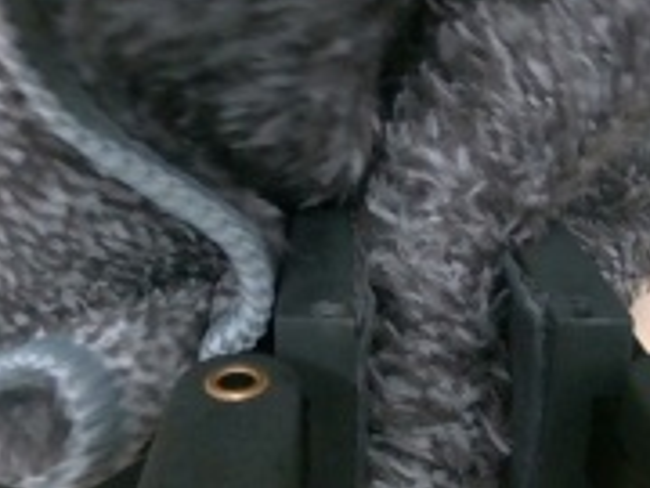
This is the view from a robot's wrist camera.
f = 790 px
Going straight from the fuzzy grey knitted fabric seen at column 456, row 81 to the spot at column 355, row 74 covers 11 millimeters.
The depth of the spot at column 37, row 103 is 77 millimeters.
Measured from the camera, the spot at column 297, row 135 is 87 millimeters away.
The range from the camera to the spot at column 355, row 74 is 86 millimeters.
The fuzzy grey knitted fabric seen at column 456, row 81 has a depth from the camera of 83 millimeters.
The picture puts the spot at column 225, row 92 at a depth of 84 millimeters.
